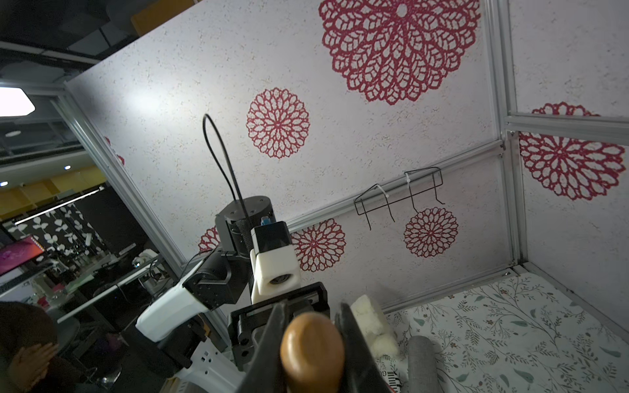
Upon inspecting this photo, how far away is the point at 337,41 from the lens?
0.532 metres

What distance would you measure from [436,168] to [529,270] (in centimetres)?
43.2

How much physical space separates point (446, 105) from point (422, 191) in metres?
0.224

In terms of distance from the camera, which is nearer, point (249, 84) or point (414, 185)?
point (249, 84)

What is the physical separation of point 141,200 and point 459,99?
0.944 m

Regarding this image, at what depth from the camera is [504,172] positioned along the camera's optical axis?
2.062 ft

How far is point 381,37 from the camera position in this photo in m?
0.529

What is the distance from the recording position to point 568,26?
1.295 ft

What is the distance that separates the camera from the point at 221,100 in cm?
57.7

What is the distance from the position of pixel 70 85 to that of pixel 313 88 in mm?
629

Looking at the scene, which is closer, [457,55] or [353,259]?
[457,55]

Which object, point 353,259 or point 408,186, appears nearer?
point 408,186

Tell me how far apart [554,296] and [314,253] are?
0.652 metres

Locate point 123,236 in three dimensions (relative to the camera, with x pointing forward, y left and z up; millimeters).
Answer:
(761, 652, -144)

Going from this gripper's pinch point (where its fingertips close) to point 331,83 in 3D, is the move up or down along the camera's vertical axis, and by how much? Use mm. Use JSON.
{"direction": "up", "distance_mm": 310}

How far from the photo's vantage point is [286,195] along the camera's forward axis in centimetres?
66.5

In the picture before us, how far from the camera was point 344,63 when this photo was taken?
0.548 meters

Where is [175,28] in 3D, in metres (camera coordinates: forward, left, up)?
(0.525, 0.326, 0.366)

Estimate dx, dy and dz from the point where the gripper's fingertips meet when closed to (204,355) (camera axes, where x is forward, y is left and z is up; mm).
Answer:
(345, 215, -255)

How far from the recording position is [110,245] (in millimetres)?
736

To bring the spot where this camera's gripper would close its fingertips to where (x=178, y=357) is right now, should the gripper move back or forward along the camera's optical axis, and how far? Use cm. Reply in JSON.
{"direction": "forward", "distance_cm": 30.2}

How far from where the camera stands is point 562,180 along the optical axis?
506 millimetres

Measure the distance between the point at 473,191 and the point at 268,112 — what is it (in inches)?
25.09

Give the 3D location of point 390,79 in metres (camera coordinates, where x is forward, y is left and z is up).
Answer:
(0.560, -0.201, 0.268)

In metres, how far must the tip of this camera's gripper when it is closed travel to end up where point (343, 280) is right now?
0.728
